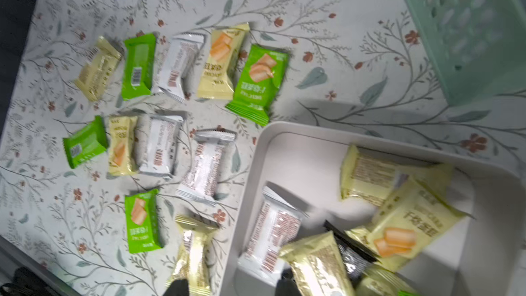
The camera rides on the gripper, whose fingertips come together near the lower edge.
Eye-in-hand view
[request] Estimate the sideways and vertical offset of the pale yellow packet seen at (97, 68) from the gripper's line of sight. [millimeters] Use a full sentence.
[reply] Pointing the fingers straight at the pale yellow packet seen at (97, 68) calls for a shift of 214 millimetres to the left and 51 millimetres up.
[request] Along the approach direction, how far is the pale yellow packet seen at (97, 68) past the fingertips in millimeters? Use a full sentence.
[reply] The fingertips would come level with the pale yellow packet seen at (97, 68) after a forward move of 309 millimetres.
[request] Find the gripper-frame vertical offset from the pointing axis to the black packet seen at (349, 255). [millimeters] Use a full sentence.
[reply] For the arm to point straight at the black packet seen at (349, 255), its up/down shift in gripper coordinates is 74 millimetres down.
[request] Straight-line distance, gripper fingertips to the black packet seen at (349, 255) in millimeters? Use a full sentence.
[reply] From the fingertips, the distance to the black packet seen at (349, 255) comes to 154 millimetres.
